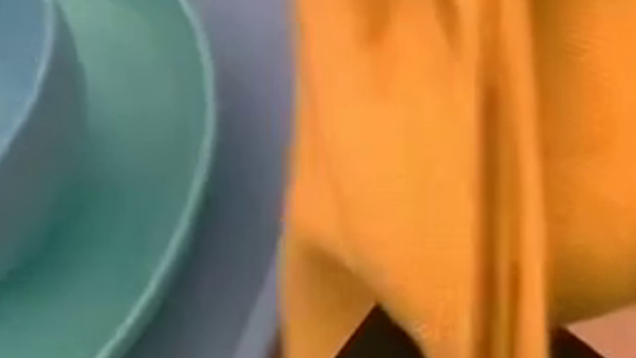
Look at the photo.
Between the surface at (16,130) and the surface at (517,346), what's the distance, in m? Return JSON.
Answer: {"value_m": 0.185}
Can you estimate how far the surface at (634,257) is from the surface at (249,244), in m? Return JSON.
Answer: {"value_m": 0.203}
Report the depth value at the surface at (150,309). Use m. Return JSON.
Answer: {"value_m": 0.249}
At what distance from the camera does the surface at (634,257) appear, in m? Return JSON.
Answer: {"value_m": 0.088}
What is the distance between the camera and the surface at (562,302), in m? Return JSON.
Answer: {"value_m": 0.085}
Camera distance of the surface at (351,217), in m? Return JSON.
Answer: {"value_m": 0.089}
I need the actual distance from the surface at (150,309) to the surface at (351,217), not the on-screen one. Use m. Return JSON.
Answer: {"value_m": 0.172}
